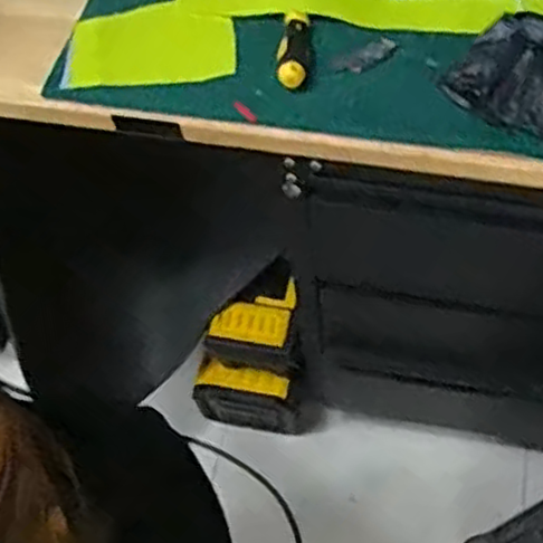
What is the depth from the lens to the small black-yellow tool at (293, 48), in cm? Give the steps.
Edge pixels: (297, 14), (291, 92)
Actual size across the line of sight ~ 9.2 cm
Size in the image = sqrt((297 - 291)**2 + (92 - 14)**2) = 78 px
Focal length ~ 780 px
Distance = focal length * actual size / size in the image = 780 * 9.2 / 78 = 92.0 cm
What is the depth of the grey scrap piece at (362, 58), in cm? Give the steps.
Edge pixels: (338, 73), (395, 40)
Actual size across the line of sight ~ 7.9 cm
Size in the image = sqrt((395 - 338)**2 + (73 - 40)**2) = 66 px
Distance = focal length * actual size / size in the image = 780 * 7.9 / 66 = 93.4 cm
